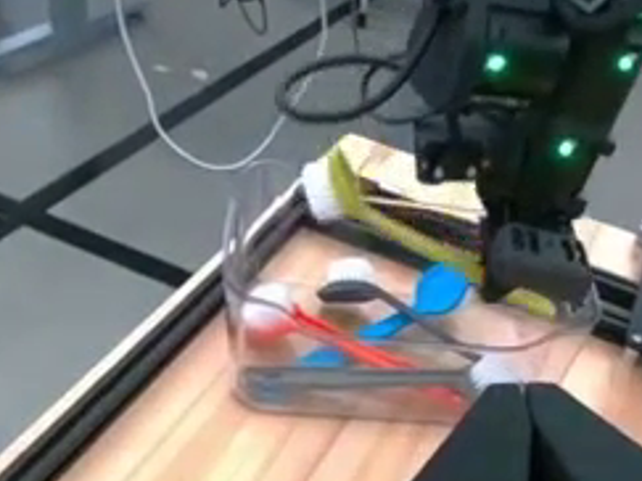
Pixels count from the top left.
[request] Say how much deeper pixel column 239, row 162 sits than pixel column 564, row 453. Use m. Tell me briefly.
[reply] By about 2.42 metres.
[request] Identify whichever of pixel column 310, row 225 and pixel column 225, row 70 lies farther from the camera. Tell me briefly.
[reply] The farther one is pixel column 225, row 70.
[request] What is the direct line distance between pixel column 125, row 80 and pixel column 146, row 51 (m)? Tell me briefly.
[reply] Somewhere around 0.22 metres.
